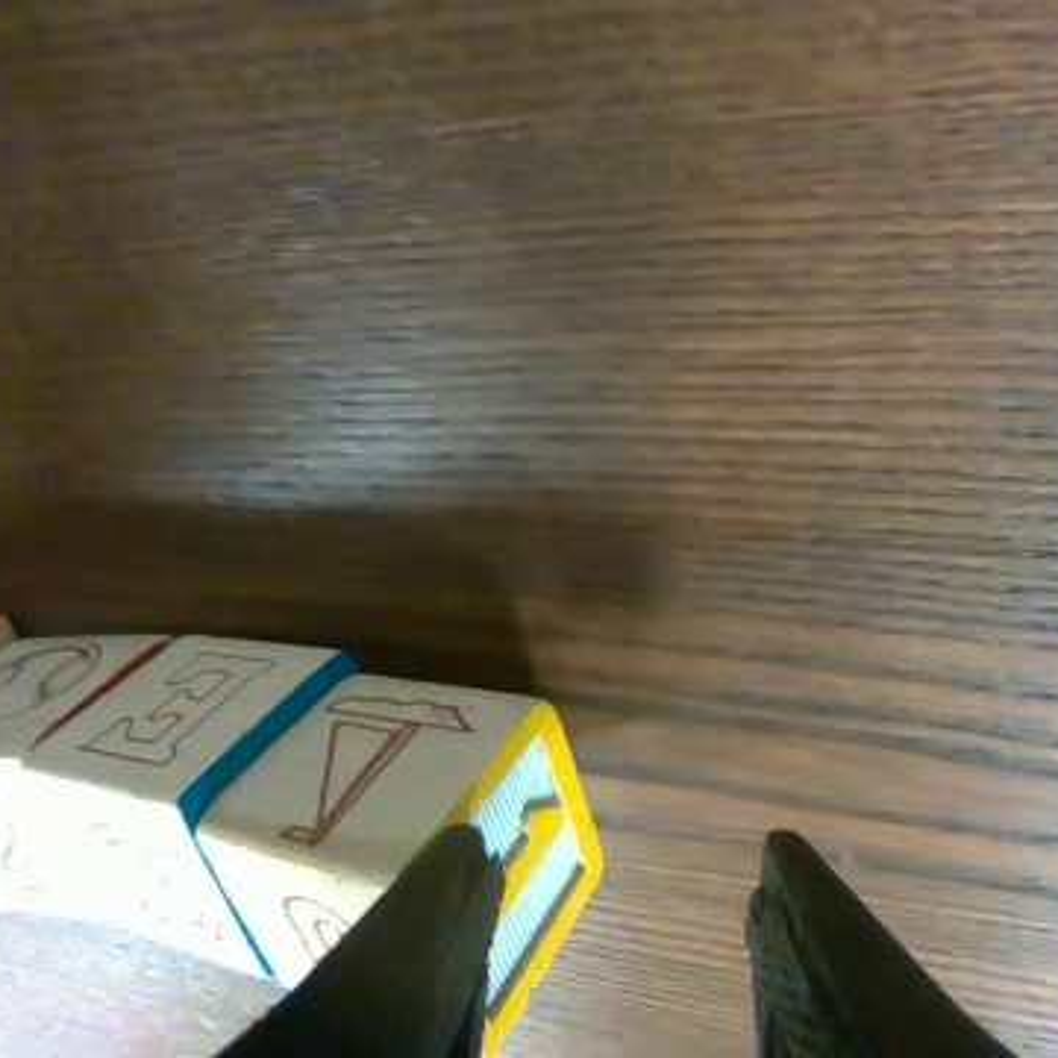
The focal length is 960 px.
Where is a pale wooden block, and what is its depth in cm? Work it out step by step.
Pixel: (130, 774)
Edges: (126, 924), (210, 639)
Apparent span = √((210 - 126)² + (924 - 639)²) = 297 px
Real span ≈ 3.9 cm
Depth = focal length × real span / apparent span = 960 × 3.9 / 297 = 12.6 cm
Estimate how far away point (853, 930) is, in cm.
7.0
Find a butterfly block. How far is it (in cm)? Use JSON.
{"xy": [409, 759], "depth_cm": 11.6}
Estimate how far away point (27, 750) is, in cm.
12.5
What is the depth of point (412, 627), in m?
0.131
